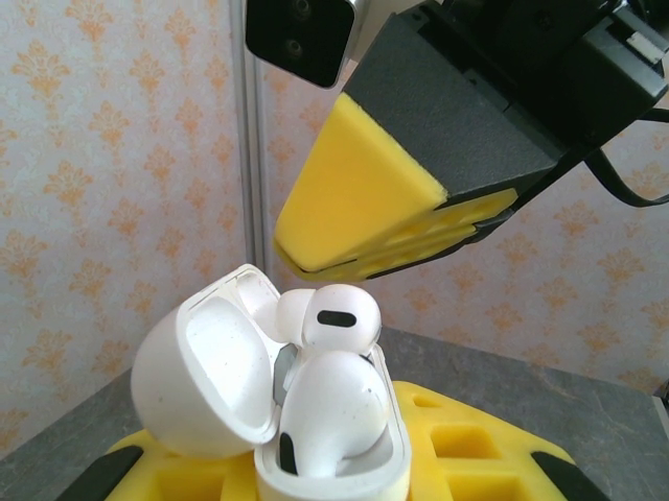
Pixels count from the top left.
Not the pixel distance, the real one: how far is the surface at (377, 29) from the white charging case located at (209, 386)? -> 14.5 centimetres
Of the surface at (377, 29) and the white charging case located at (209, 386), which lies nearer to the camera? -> the white charging case located at (209, 386)
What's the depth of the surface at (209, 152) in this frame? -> 69.1 centimetres
